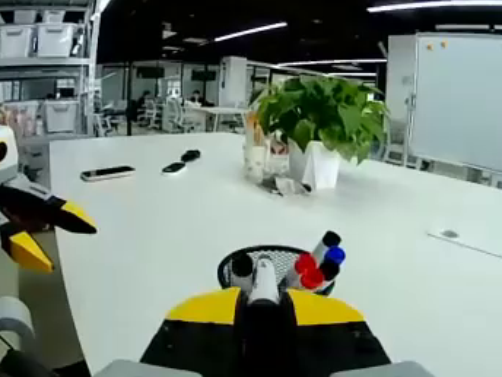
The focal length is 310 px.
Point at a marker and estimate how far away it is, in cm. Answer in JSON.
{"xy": [331, 240], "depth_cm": 22.0}
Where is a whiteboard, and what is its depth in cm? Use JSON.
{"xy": [486, 91], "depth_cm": 102.3}
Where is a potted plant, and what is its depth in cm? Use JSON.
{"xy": [327, 117], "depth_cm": 71.5}
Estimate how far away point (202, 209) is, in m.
0.620
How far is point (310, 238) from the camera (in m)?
0.502
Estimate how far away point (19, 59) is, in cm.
164.2
